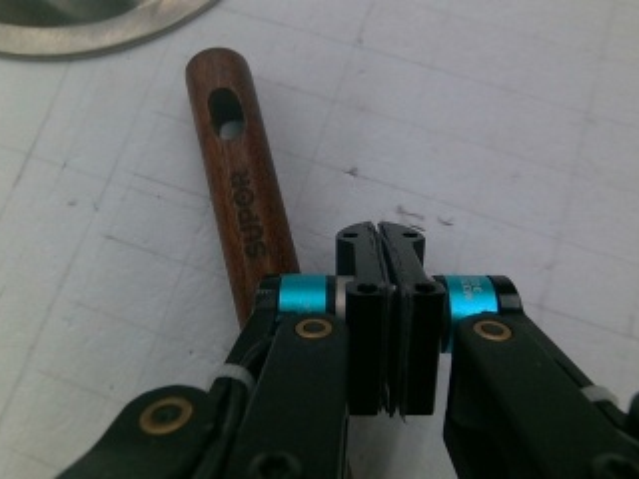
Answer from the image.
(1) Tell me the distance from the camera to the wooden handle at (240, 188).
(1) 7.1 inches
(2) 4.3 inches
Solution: 2
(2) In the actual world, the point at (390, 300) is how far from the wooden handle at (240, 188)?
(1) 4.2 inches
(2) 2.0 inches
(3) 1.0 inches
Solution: 2
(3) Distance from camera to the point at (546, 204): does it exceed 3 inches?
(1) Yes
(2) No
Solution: 1
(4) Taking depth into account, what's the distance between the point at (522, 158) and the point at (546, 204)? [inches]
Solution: 0.6 inches.
